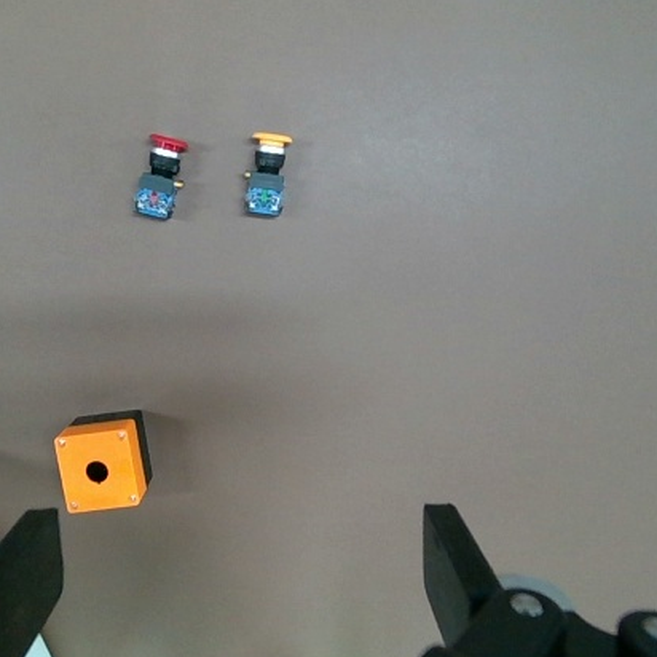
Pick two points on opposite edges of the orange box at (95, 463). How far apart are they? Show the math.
Actual size ≈ 8.5 cm
Edge pixels: (59, 469), (148, 455)
Size in the image = √((148 - 59)² + (469 - 455)²) = 90 px
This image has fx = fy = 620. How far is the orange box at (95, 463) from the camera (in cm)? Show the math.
Depth = focal length · actual size / size in the image = 620 · 8.5 / 90 = 58.6 cm
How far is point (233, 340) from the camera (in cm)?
64.0
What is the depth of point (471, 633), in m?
0.100
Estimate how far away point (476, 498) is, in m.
0.662
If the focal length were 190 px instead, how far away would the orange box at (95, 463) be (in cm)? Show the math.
Depth = focal length · actual size / size in the image = 190 · 8.5 / 90 = 17.9 cm
